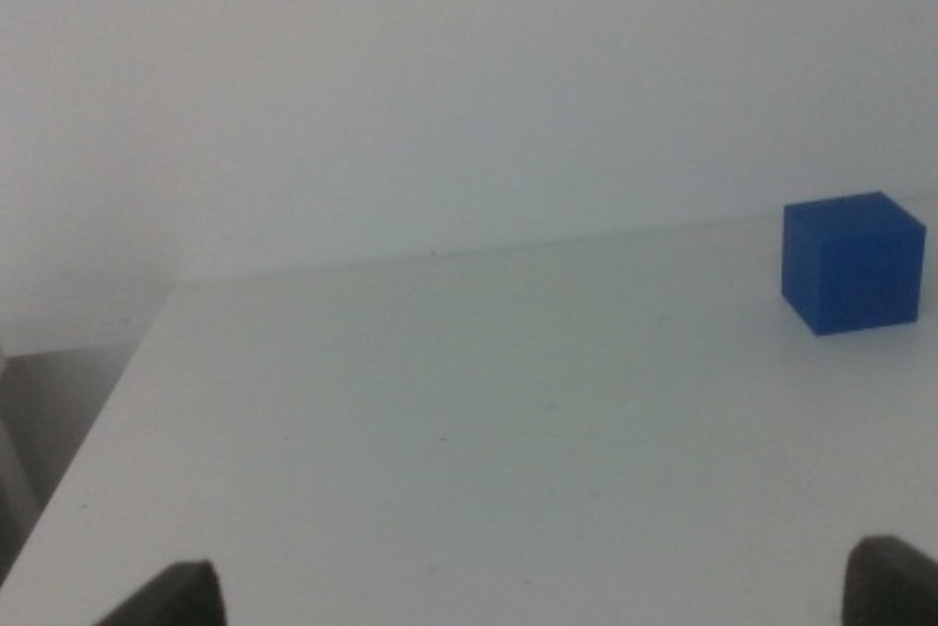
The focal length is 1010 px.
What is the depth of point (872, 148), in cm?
62.4
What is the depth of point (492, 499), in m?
0.424
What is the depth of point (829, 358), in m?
0.489
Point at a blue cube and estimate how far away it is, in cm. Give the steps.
Location: (852, 267)
Opposite edges: (782, 272), (923, 253)
Span in the image = sqrt((923 - 782)^2 + (272 - 253)^2) = 142 px
Actual span ≈ 7.2 cm
Depth = focal length * actual span / span in the image = 1010 * 7.2 / 142 = 51.2 cm
